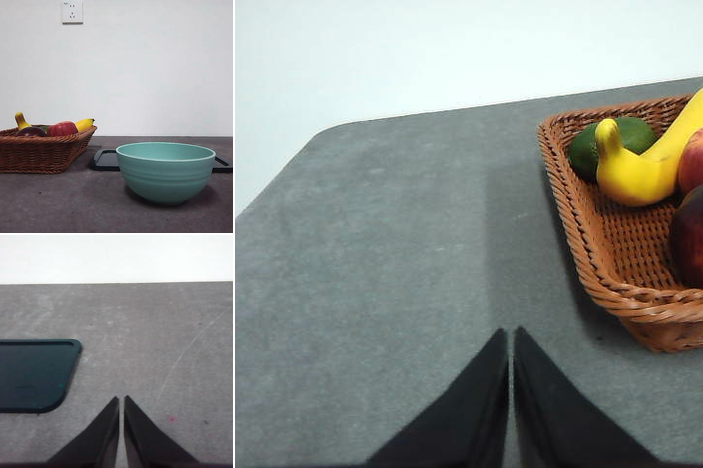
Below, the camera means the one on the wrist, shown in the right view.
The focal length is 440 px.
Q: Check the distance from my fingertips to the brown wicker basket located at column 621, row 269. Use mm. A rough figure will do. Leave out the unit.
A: 202
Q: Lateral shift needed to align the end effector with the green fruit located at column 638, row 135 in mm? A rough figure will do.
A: right: 111
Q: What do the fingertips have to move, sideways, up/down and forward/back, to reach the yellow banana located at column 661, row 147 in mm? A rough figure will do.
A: right: 123; up: 11; forward: 265
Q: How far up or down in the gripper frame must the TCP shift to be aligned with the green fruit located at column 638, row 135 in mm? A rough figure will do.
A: up: 16
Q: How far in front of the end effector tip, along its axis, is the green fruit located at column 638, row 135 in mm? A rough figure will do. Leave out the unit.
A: 294
